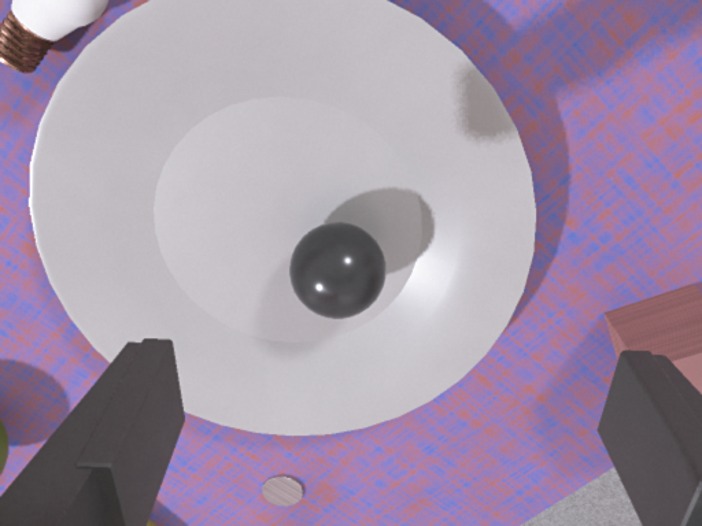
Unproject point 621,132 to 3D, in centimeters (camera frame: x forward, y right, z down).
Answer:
(23.7, 10.9, -5.3)

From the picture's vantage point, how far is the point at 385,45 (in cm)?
20.8

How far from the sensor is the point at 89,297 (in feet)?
0.849

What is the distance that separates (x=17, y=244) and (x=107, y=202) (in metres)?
0.058

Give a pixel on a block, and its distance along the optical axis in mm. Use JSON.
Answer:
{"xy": [662, 329], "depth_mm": 252}

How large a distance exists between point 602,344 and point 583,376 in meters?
0.020

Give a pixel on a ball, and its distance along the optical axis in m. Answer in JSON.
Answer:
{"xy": [337, 270], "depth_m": 0.222}

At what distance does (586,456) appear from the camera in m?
0.320

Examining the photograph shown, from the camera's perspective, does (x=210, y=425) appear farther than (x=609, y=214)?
Yes

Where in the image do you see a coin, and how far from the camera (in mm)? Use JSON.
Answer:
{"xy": [283, 491], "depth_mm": 335}

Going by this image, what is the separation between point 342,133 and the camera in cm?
23.6

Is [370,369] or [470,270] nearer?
[470,270]

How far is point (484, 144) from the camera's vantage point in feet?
0.733

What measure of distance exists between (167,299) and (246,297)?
36 millimetres

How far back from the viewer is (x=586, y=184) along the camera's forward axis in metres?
0.248

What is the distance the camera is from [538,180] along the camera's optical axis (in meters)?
0.247

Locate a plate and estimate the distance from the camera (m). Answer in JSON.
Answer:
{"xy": [261, 159], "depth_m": 0.242}

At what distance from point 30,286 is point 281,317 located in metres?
0.119

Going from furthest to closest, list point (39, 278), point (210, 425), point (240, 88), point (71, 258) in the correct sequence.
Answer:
point (210, 425) > point (39, 278) > point (71, 258) > point (240, 88)

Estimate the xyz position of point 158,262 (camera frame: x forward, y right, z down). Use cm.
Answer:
(26.4, -8.6, 0.0)

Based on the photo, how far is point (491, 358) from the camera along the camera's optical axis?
0.291 meters

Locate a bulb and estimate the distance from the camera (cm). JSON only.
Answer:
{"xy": [41, 28], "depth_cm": 20.2}
